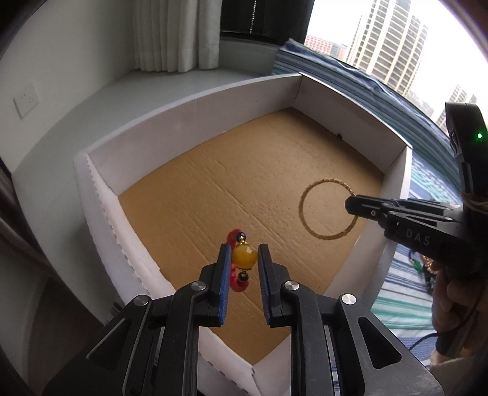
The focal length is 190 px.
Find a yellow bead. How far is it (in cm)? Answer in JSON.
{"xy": [244, 256], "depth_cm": 11.7}
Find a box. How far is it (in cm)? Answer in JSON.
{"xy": [117, 161], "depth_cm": 20.6}
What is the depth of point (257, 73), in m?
0.570
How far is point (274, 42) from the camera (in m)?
0.525
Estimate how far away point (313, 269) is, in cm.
21.7
